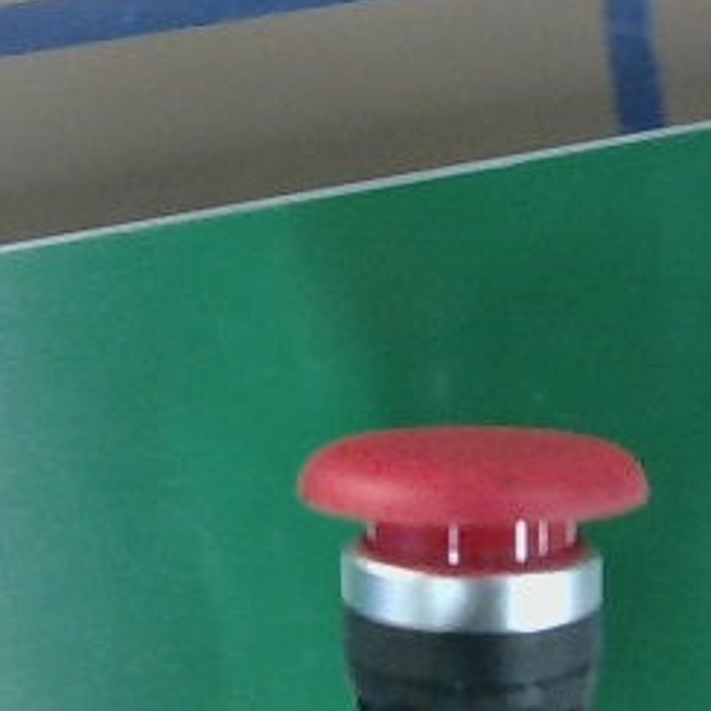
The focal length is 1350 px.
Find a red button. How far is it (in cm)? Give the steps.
Location: (450, 499)
Endpoints: (304, 499), (645, 499)
Size in pixels = 645 - 304 = 341 px
Actual size ≈ 4.0 cm
Depth = focal length × actual size / size in pixels = 1350 × 4.0 / 341 = 15.8 cm
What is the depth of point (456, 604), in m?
0.147
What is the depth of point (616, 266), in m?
0.210
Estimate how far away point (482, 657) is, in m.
0.147
